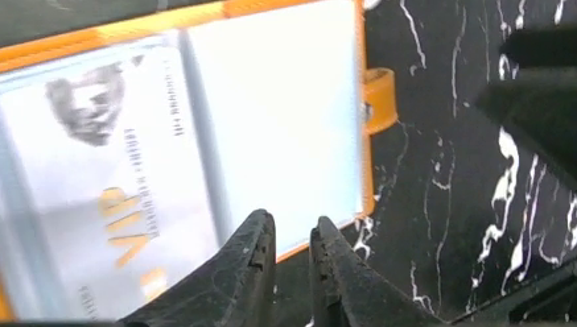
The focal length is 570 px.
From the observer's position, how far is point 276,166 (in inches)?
8.36

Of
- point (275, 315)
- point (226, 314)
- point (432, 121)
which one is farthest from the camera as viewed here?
point (432, 121)

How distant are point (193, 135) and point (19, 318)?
0.076 m

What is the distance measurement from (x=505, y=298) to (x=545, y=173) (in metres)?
0.088

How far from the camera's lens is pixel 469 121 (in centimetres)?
30.1

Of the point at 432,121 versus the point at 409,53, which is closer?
the point at 409,53

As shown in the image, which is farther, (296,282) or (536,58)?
(296,282)

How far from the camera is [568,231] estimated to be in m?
0.414

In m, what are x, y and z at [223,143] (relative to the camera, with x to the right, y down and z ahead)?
(-0.022, -0.007, 0.196)

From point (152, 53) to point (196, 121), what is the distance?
2.8 cm

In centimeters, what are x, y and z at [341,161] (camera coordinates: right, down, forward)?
(2.1, -0.1, 23.0)

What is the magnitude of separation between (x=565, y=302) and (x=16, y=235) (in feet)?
1.291

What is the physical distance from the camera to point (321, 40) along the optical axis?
0.212m

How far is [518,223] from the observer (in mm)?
364

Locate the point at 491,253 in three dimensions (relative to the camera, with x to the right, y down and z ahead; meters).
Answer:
(0.126, 0.056, 0.352)

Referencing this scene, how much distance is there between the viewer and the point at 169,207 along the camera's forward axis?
0.189m

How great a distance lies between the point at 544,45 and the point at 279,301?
15.0 centimetres

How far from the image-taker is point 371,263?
0.282 meters

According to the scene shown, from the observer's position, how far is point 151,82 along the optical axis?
0.567 feet

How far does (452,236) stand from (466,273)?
1.37 inches

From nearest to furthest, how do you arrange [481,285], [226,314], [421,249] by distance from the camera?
[226,314], [421,249], [481,285]

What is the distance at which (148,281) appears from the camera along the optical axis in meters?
0.191

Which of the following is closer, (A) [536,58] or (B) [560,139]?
(B) [560,139]
